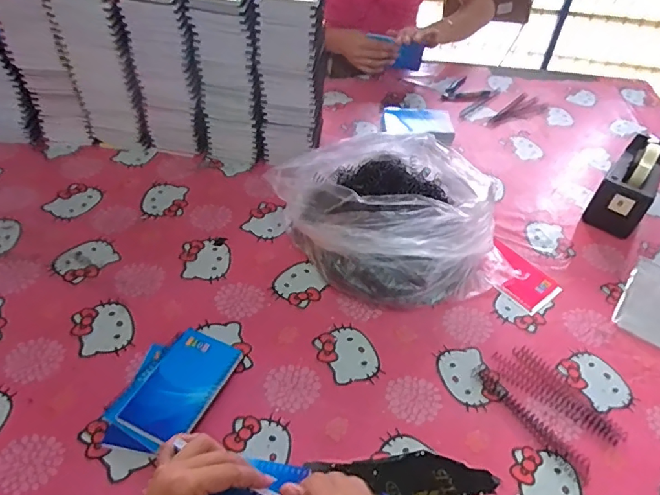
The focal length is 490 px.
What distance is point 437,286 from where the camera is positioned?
0.683 meters

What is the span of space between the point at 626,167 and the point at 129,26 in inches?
31.72

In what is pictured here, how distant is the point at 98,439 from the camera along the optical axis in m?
0.539

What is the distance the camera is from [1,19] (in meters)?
0.721

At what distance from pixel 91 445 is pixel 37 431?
6.8 cm

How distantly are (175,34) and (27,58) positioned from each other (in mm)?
254

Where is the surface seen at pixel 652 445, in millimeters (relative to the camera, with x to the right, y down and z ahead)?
(377, 231, 571)

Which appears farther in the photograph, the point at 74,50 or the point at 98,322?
the point at 74,50

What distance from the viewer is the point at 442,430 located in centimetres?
56.8

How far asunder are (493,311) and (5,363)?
2.087ft

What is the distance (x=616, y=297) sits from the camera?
723mm

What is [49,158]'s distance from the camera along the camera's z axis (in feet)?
2.908

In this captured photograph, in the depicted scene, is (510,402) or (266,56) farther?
(266,56)

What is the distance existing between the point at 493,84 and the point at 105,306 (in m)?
0.964

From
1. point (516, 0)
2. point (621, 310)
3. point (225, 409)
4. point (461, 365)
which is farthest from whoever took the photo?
point (516, 0)

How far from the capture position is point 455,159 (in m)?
0.735

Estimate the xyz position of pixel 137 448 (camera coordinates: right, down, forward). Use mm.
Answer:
(-209, 217, 531)

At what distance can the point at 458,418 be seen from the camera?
1.900 feet

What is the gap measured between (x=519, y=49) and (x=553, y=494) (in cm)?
159.8

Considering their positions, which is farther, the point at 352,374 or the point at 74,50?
the point at 74,50

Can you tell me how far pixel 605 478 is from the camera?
1.768 feet

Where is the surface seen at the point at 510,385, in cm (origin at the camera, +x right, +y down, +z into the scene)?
(22.7, 17.3, 61.3)

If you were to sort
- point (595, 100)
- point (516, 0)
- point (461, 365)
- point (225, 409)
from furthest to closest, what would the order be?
point (516, 0), point (595, 100), point (461, 365), point (225, 409)
